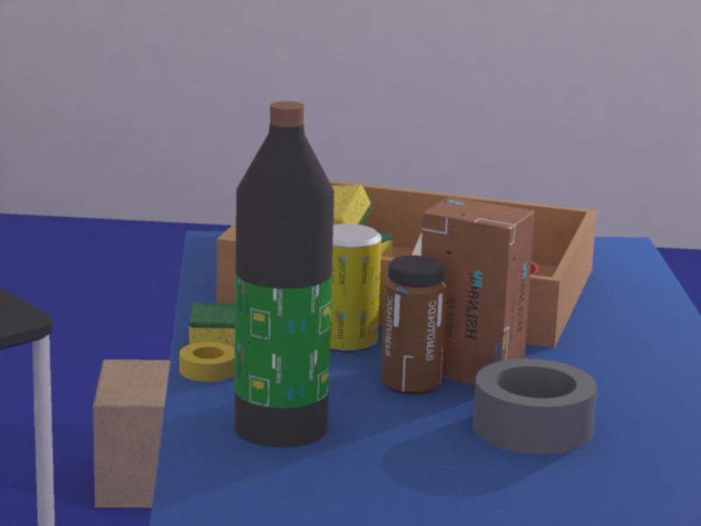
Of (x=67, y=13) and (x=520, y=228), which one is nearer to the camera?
(x=520, y=228)

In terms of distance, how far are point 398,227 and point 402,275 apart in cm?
45.2

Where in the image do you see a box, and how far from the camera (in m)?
[481, 281], 1.717 m

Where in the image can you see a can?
[355, 287]

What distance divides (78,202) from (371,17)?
96.9 centimetres

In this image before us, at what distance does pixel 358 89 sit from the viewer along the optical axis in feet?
15.398

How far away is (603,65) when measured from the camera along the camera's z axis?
4.624m

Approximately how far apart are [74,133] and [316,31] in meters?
0.726

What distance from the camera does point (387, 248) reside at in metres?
2.082

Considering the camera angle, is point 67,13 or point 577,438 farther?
point 67,13

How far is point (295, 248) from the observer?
1.541 metres

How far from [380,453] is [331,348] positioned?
243mm

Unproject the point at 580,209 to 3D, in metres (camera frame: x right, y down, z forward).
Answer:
(0.271, -0.062, 2.067)

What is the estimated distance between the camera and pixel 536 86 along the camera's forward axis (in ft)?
15.275

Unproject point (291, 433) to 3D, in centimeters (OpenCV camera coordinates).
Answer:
(-5.4, 15.6, 160.1)

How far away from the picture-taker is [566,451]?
63.52 inches

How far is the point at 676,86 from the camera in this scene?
4.629 m

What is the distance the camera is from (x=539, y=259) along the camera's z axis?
209.6 cm

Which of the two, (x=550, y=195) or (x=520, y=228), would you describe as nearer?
(x=520, y=228)
